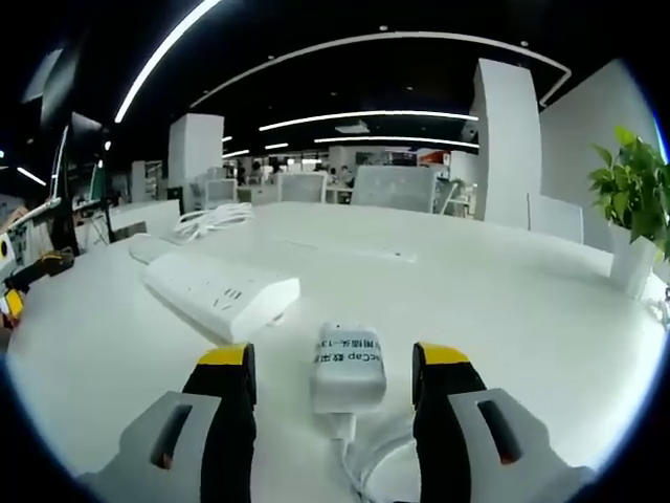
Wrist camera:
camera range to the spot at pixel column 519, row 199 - 215.4 centimetres.
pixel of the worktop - column 492, row 292
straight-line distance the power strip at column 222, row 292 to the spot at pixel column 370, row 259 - 22.6 centimetres.
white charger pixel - column 349, row 366
